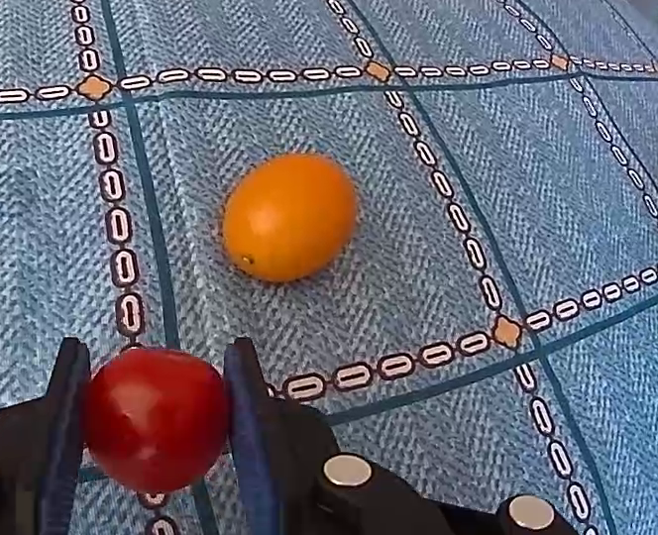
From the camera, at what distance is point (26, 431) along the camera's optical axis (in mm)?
84

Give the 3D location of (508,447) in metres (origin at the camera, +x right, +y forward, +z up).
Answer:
(0.059, 0.182, -0.056)

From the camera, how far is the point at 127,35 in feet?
0.743

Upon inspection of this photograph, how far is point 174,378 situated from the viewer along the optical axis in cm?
10.6

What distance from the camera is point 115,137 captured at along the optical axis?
19.5 centimetres

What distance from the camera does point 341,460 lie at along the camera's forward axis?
0.285ft

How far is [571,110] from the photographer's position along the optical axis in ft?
0.969

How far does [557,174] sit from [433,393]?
13.3 cm

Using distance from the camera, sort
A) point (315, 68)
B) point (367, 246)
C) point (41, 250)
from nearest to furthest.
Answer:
1. point (41, 250)
2. point (367, 246)
3. point (315, 68)

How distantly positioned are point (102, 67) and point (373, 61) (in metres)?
0.121

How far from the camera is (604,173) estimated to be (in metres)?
0.280

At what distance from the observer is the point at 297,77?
247 millimetres

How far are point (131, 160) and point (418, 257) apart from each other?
10.4 centimetres

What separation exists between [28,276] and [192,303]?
0.159 feet

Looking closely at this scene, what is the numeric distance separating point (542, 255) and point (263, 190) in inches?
4.83

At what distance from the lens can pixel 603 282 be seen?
0.767 feet

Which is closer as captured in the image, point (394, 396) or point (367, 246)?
point (394, 396)

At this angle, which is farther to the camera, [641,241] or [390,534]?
[641,241]

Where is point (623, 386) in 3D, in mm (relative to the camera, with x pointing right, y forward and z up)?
(114, 209, -46)

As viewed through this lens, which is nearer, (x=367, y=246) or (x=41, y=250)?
(x=41, y=250)

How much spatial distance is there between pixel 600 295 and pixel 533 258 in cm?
3.4

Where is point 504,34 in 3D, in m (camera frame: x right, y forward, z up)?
(0.106, 0.319, 0.125)

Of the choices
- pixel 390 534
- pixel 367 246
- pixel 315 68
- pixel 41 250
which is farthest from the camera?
pixel 315 68
